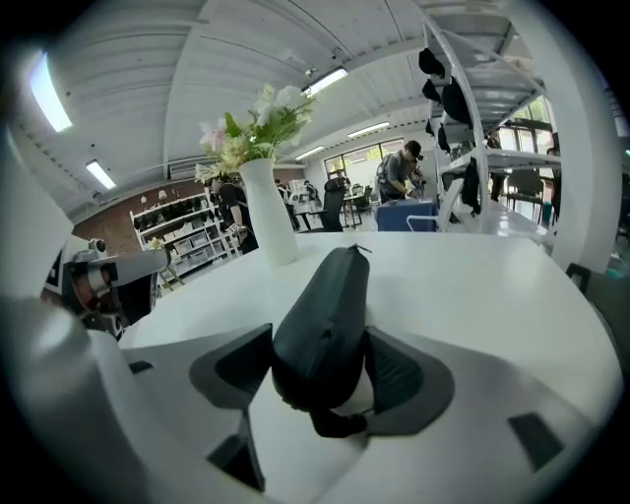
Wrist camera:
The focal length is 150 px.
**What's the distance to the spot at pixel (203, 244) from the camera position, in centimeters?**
319 centimetres

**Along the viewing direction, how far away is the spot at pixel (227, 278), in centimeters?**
34 centimetres

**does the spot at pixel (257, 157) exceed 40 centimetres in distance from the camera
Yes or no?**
no

